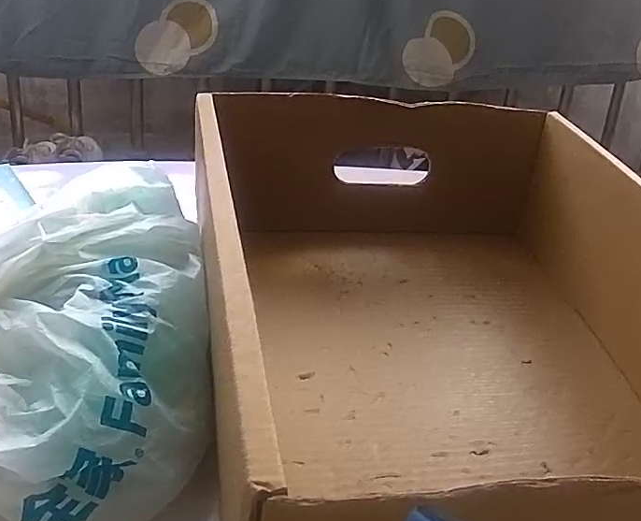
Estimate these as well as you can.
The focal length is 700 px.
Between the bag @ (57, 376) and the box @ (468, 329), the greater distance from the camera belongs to the box.
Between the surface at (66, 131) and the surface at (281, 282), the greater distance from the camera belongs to the surface at (66, 131).
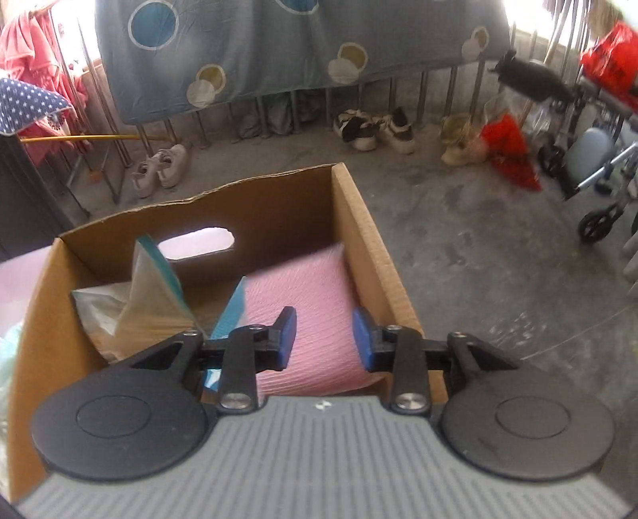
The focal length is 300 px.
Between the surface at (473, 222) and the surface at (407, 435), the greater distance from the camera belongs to the surface at (473, 222).
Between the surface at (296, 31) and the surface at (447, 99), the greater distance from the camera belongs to the surface at (447, 99).
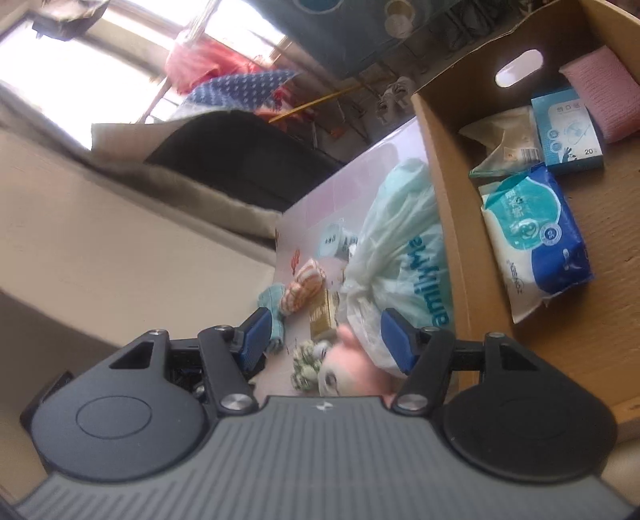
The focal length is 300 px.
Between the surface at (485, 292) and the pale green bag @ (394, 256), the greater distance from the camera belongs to the pale green bag @ (394, 256).
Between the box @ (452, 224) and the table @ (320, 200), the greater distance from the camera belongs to the table.
